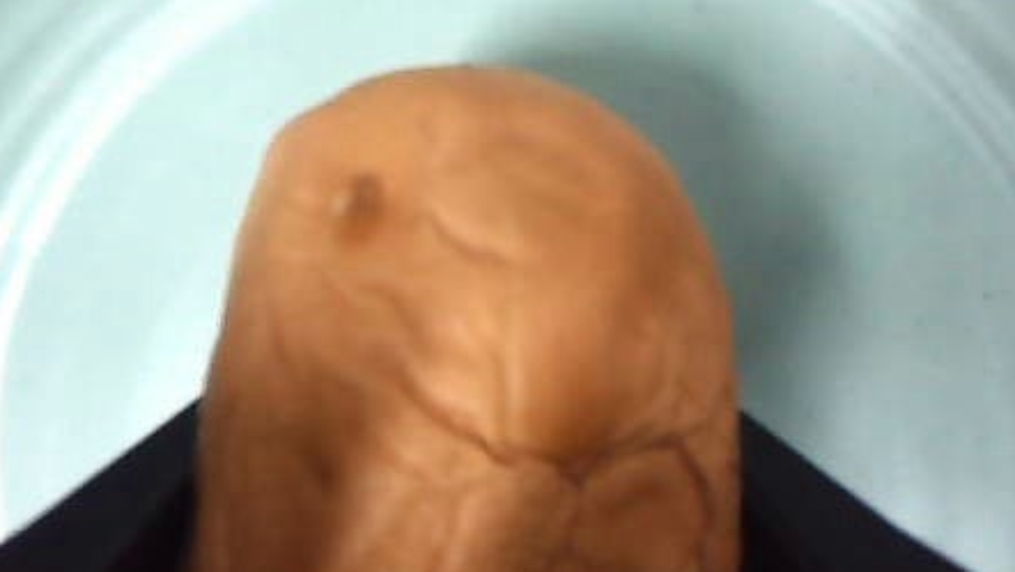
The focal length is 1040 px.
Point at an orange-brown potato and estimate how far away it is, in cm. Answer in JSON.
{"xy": [469, 446], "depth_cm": 7.3}
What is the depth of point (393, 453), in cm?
7.3
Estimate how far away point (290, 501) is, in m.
0.07
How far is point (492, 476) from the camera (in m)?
0.07
